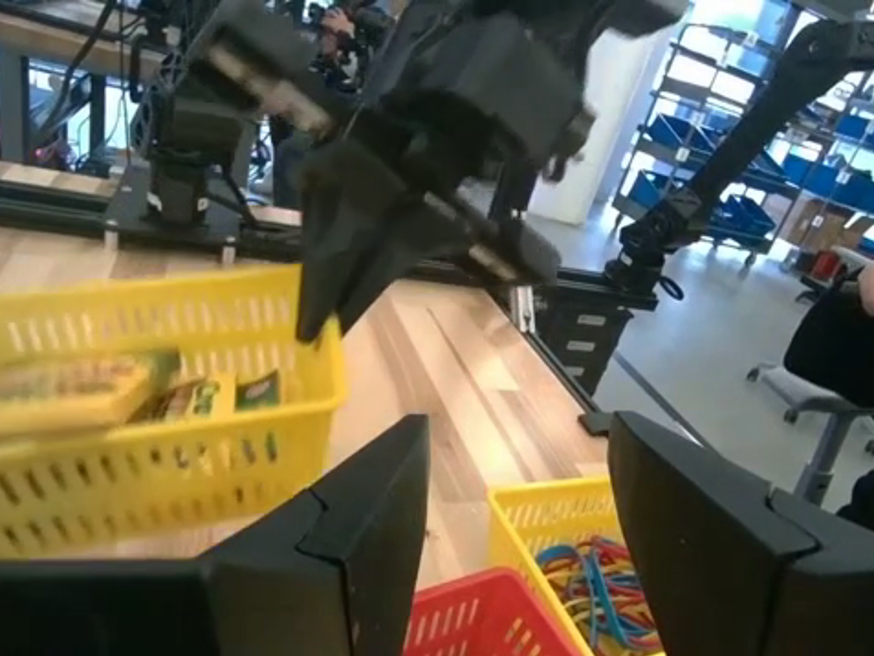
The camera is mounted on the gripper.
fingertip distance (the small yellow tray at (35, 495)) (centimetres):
16.1
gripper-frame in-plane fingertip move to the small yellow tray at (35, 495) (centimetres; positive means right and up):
[-14.3, -5.1]
